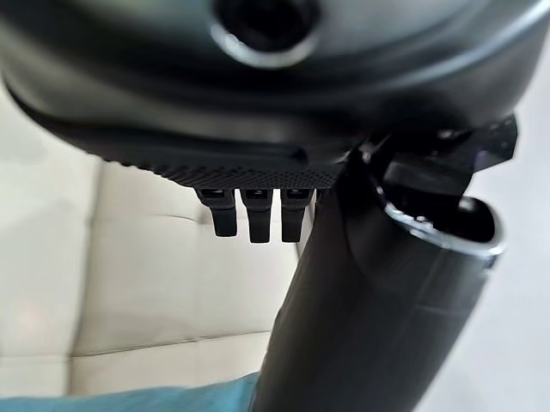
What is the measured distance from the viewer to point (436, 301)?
7.4 cm

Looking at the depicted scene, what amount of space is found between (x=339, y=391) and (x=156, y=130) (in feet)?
0.331

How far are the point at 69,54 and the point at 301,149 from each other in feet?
0.168

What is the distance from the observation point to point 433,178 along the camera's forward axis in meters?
0.072

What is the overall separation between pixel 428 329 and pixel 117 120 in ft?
0.335

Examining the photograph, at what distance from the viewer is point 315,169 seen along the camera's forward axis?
77 millimetres

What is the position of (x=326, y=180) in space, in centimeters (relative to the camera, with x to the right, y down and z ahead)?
(1.3, -1.1, 8.3)

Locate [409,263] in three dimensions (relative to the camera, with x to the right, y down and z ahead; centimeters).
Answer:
(3.3, 1.3, 7.1)

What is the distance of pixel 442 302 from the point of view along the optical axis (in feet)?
0.241

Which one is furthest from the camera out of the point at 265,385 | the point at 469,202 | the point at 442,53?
the point at 265,385

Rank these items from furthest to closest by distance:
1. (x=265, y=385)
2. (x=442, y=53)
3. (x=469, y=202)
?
1. (x=265, y=385)
2. (x=469, y=202)
3. (x=442, y=53)

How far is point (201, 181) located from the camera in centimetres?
8.8

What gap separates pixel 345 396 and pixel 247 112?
9.7cm

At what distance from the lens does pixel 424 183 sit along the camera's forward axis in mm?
74

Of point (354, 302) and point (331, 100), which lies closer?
point (331, 100)

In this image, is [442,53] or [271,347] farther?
[271,347]

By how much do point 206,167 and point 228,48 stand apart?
0.034 meters

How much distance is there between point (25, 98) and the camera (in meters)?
0.062

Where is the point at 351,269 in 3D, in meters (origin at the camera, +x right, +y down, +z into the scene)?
(0.020, 0.017, 0.084)

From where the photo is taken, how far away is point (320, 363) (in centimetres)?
9.4

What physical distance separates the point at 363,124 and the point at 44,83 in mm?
71

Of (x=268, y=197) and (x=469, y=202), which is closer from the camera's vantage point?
(x=469, y=202)

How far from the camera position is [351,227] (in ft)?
0.266
